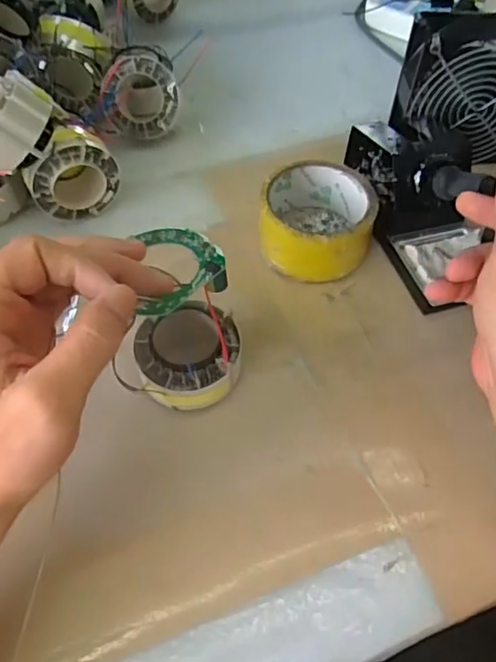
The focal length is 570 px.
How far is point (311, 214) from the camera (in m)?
0.41
